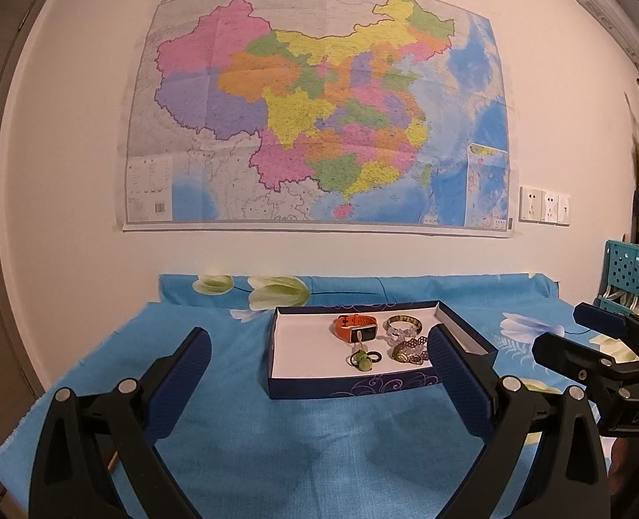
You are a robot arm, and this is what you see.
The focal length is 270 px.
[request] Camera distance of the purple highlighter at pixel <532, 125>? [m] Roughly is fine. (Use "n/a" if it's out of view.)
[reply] n/a
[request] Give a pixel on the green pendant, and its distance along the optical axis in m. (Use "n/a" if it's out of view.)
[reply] <362, 360>, 0.33 m
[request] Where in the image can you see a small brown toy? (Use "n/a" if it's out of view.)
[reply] n/a
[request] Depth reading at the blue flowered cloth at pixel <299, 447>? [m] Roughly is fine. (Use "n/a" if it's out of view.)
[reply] 0.20
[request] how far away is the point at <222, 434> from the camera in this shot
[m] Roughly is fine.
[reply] 0.21
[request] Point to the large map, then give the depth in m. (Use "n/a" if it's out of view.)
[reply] <316, 110>, 0.47 m
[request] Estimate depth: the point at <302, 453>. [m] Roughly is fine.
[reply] 0.20
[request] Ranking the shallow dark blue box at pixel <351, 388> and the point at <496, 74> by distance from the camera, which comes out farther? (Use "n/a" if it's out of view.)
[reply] point at <496, 74>
